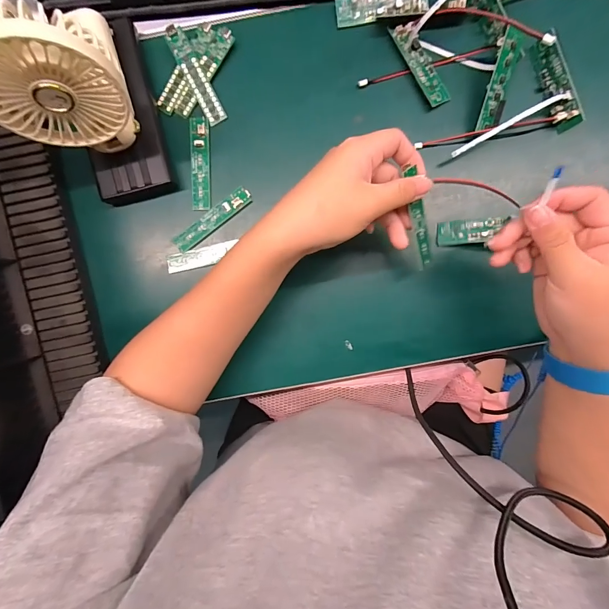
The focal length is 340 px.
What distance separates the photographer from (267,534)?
0.187m

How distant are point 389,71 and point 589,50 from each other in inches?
7.25

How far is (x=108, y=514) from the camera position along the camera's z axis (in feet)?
0.592

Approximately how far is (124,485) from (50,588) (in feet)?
0.184

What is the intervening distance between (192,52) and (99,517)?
36.6cm

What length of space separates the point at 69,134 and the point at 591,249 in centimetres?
37.7

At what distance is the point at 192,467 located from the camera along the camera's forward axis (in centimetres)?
26.0

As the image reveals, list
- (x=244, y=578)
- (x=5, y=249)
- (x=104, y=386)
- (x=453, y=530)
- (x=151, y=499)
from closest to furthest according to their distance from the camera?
1. (x=244, y=578)
2. (x=151, y=499)
3. (x=453, y=530)
4. (x=104, y=386)
5. (x=5, y=249)

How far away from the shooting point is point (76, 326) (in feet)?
1.018

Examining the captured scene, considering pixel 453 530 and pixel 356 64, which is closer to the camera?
pixel 453 530

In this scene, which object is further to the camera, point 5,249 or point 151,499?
point 5,249

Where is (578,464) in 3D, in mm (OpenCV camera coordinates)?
(214, 125, 265)

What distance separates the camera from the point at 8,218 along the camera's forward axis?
305 millimetres

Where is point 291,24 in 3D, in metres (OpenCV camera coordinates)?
(-0.012, -0.256, 0.318)

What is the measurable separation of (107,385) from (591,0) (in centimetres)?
52.8

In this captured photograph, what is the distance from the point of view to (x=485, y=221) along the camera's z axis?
1.016ft

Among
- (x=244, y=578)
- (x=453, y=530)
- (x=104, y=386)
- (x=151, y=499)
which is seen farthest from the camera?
(x=104, y=386)

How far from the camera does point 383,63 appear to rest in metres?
0.318

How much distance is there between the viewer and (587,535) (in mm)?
238

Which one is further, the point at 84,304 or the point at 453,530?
the point at 84,304

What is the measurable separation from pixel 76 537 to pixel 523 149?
44.4 cm

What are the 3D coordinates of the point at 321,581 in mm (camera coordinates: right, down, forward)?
(9, 150, 183)

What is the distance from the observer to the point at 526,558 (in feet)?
0.693
